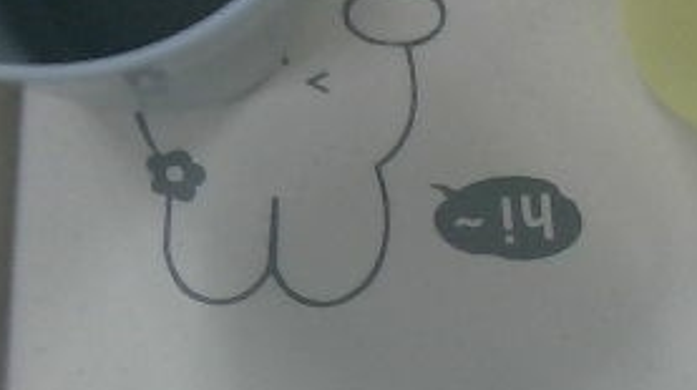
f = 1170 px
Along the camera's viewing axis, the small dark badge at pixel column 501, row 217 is 9 in out.
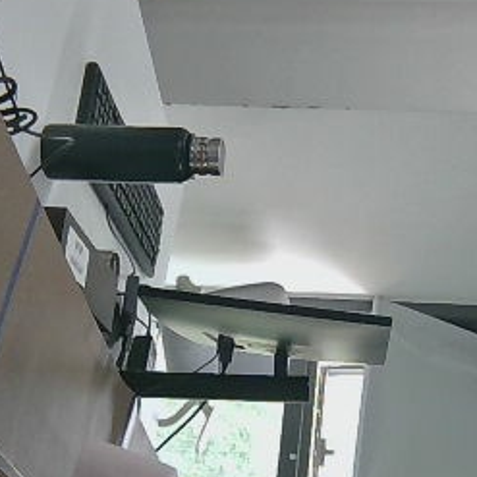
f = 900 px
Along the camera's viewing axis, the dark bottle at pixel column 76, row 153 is 45 in out.
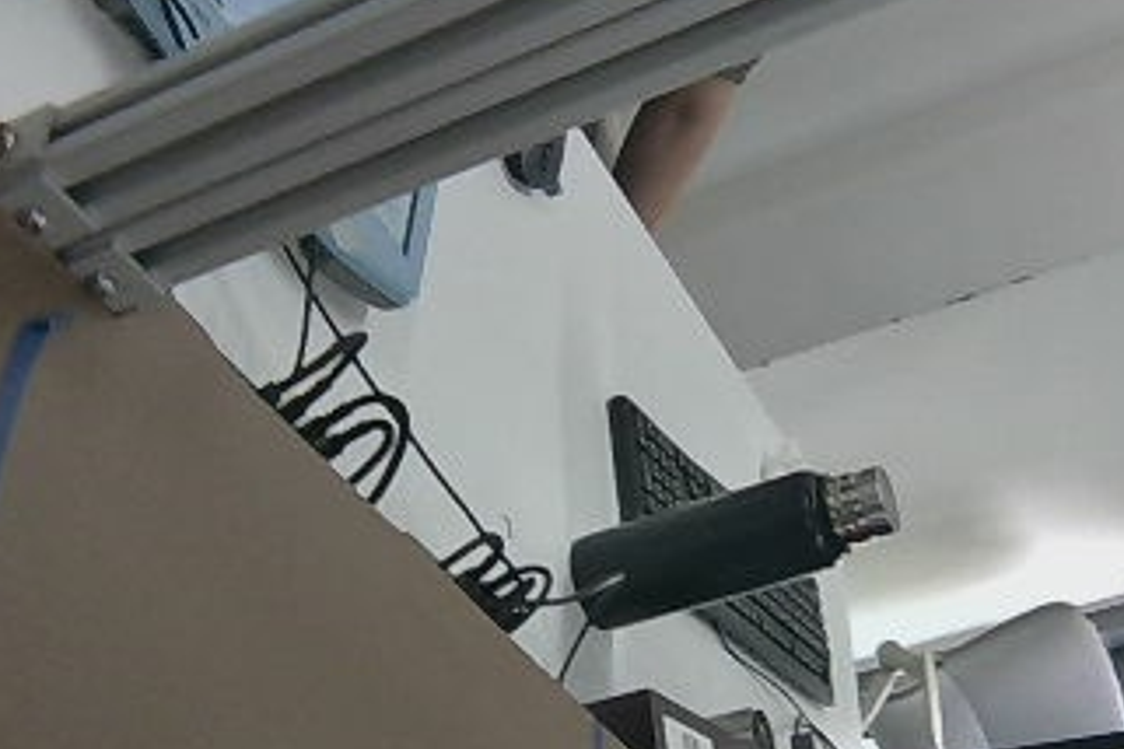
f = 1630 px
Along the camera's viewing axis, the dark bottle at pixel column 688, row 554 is 40 in out.
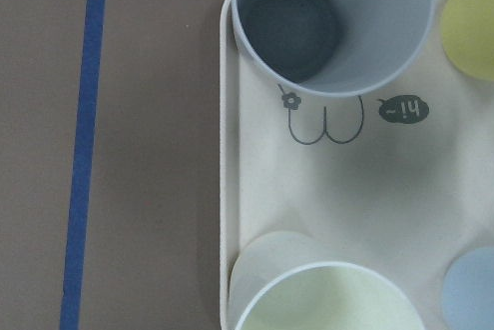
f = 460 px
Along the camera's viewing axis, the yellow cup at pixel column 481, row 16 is 8 in out.
